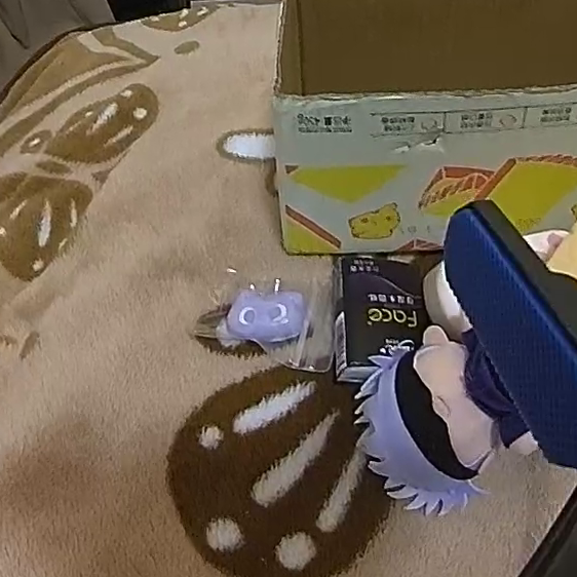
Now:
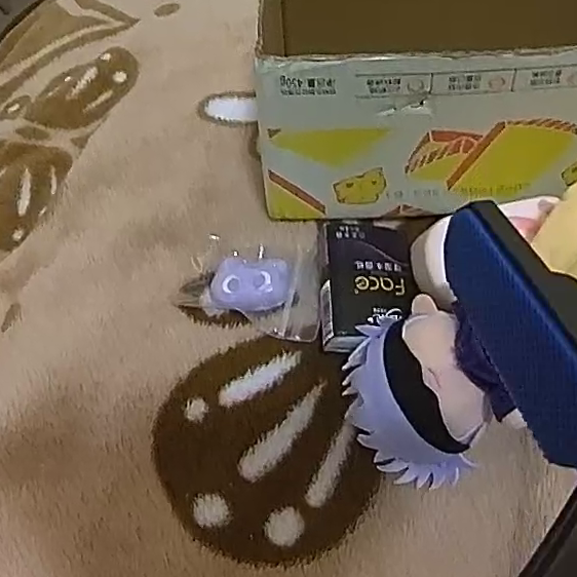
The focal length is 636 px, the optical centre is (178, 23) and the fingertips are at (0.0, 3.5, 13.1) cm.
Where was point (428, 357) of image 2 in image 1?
[439, 386]
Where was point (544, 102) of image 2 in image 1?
[554, 138]
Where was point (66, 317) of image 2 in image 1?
[84, 346]
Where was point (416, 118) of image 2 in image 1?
[429, 155]
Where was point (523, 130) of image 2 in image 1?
[533, 167]
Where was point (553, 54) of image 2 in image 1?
[563, 92]
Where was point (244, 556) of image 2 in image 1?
out of view
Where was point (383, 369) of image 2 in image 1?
[394, 398]
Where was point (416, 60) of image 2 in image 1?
[429, 98]
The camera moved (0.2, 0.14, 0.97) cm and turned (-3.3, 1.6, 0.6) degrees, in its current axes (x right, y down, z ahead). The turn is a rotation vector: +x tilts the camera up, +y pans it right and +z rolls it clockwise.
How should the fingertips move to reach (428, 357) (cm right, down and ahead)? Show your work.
In image 1: (439, 386)
Lens distortion: too large to triangulate
Estimated depth ≈ 21.2 cm
Right of the camera ≈ 9.9 cm
Down from the camera ≈ 13.2 cm
Offset = (right, down, depth) − fingertips = (9.9, 13.2, 21.2) − (0.0, 3.5, 13.1) = (9.9, 9.7, 8.1) cm
Is that point where the fingertips would close? no
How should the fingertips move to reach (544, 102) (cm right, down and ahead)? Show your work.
In image 1: (554, 138)
Lens distortion: too large to triangulate
Estimated depth ≈ 26.8 cm
Right of the camera ≈ 17.6 cm
Down from the camera ≈ 3.8 cm
Offset = (right, down, depth) − fingertips = (17.6, 3.8, 26.8) − (0.0, 3.5, 13.1) = (17.6, 0.3, 13.7) cm
Is that point where the fingertips would close? no
